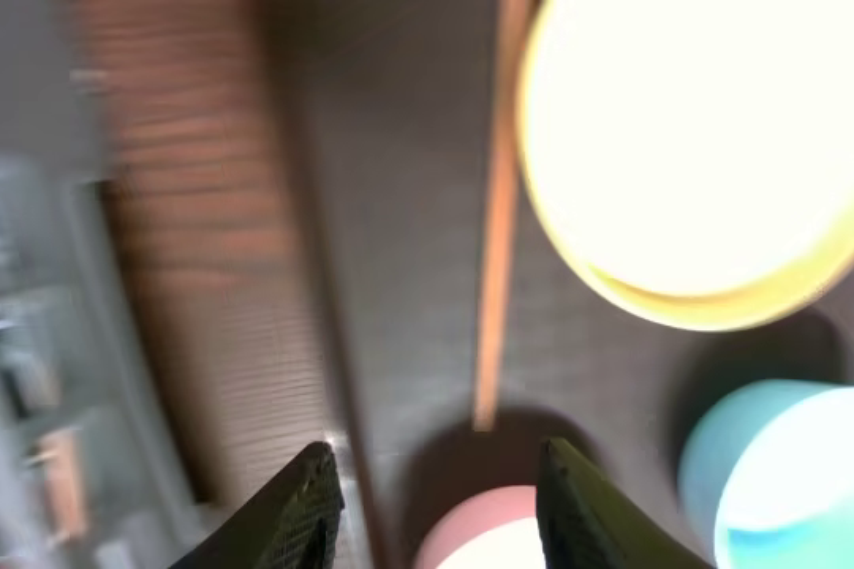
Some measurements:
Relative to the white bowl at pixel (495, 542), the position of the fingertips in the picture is higher.
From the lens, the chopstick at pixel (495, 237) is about 23.5 cm away.
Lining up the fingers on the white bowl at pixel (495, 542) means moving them 2.9 cm to the right and 11.7 cm down.
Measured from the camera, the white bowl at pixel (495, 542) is 21.2 cm away.
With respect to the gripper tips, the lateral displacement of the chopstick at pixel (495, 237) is 3.1 cm to the right.
